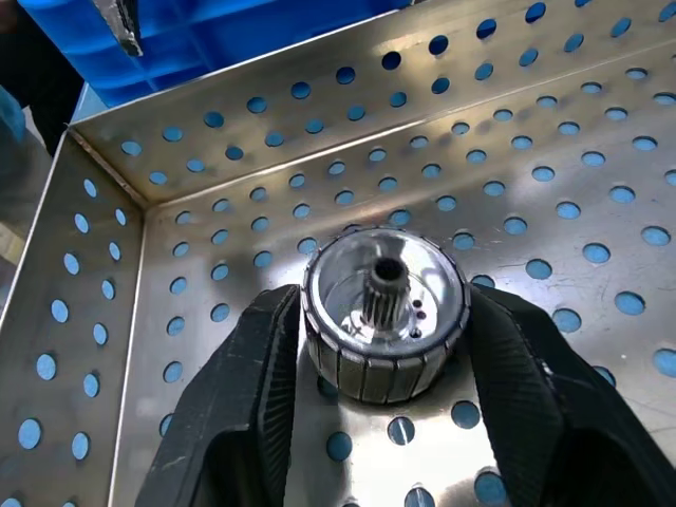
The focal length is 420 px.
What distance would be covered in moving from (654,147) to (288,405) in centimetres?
12.5

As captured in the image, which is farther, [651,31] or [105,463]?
[651,31]

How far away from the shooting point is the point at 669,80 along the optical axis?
12.9 cm

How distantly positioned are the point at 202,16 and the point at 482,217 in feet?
0.383

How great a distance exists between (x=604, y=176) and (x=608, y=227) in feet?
0.059

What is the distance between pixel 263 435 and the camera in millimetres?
62

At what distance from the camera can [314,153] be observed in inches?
5.86

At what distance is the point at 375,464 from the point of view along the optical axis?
0.300ft

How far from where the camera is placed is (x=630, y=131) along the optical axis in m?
0.124

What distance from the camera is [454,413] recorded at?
9.4 cm

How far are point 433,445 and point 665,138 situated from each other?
0.361 feet

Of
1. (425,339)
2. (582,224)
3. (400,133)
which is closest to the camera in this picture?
(425,339)

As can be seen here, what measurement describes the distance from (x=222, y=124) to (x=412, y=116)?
0.213ft

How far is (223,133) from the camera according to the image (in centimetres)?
13.5

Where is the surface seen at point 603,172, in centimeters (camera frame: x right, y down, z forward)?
(7.9, -2.4, 11.9)

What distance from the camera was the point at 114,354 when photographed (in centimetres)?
11.6

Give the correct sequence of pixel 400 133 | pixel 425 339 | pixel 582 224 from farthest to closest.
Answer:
pixel 400 133, pixel 582 224, pixel 425 339

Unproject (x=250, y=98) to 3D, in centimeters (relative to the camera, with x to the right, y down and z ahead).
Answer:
(-2.5, -4.8, 12.8)

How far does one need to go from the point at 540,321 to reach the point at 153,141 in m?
0.121

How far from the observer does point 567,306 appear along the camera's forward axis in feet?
0.335

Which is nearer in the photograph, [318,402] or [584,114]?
[318,402]

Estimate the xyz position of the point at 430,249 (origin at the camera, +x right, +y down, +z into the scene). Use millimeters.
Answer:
(23, -1, 98)

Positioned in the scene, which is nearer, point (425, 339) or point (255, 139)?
point (425, 339)
